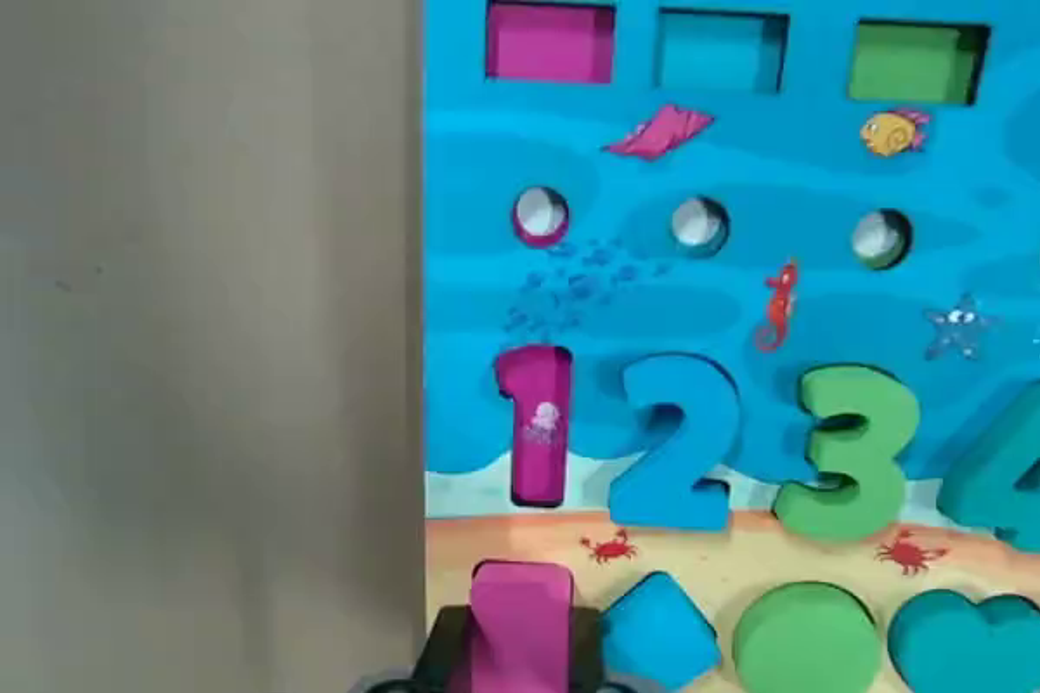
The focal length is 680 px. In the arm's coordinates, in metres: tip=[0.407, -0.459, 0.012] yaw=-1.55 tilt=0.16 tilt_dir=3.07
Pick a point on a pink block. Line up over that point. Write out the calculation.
Pink block: pixel (520, 634)
Spot straight below the gripper: (522, 643)
Offset right in the image ≈ 0.001 m
Offset up in the image ≈ 0.010 m
Image right, in the arm's axes = (cos(yaw), sin(yaw)) = (cos(-1.55), sin(-1.55)) = (0.021, -1.000)
Image up, in the arm's axes = (-sin(yaw), cos(yaw)) = (1.000, 0.021)
Move = offset right × image right + offset up × image up = 0.001 × (0.021, -1.000) + 0.010 × (1.000, 0.021) = (0.010, -0.001) m
New position = tip + move = (0.407, -0.459) + (0.010, -0.001) = (0.417, -0.460) m
Length of the move = √(0.010² + (-0.001)²) = 0.010 m
Lined up already (within 0.02 m)? 0.010 < 0.02, so yes
